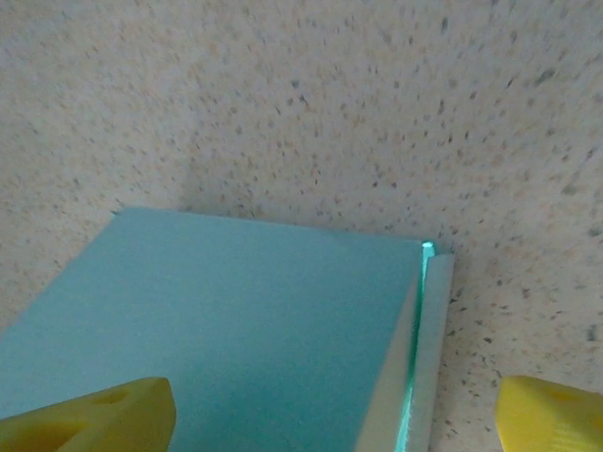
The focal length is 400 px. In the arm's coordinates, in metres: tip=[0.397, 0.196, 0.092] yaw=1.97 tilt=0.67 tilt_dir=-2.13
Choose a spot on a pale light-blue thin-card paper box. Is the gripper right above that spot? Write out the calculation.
Pale light-blue thin-card paper box: at (293, 337)
Spot straight below the gripper: (378, 367)
Error right in the picture ≈ -0.029 m
Error up in the picture ≈ 0.008 m
Picture right, in the arm's axes = (cos(yaw), sin(yaw)) = (cos(1.97), sin(1.97)) = (-0.389, 0.921)
Picture up, in the arm's axes = (-sin(yaw), cos(yaw)) = (-0.921, -0.389)
Move = error right × picture right + error up × picture up = -0.029 × (-0.389, 0.921) + 0.008 × (-0.921, -0.389) = (0.004, -0.030) m
New position = tip + move = (0.397, 0.196) + (0.004, -0.030) = (0.401, 0.166) m
Distance to move = √(0.004² + (-0.030)²) = 0.030 m
Lined up (within 0.02 m)? 0.030 ≥ 0.02, so no
